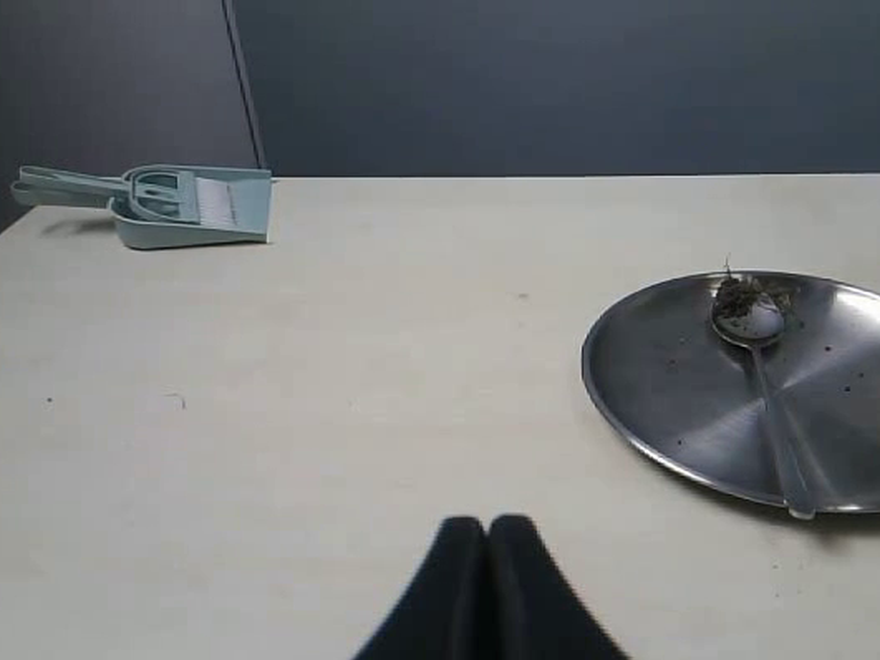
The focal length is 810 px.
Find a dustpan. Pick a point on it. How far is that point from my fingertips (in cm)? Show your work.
Where the fingertips would meet: pixel (487, 578), depth: about 12.0 cm
Dustpan: pixel (183, 203), depth: about 62.3 cm
Ahead = object depth - fingertip depth = 62.3 - 12.0 = 50.3 cm
Right of the fingertips: about -22.4 cm
Down from the fingertips: about -15.2 cm
Straight-line distance = sqrt(ahead^2 + right^2 + down^2) = sqrt(50.3^2 + (-22.4)^2 + (-15.2)^2) = 57.1 cm
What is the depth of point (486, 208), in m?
0.64
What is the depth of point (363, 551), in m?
0.35
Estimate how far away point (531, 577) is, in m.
0.10
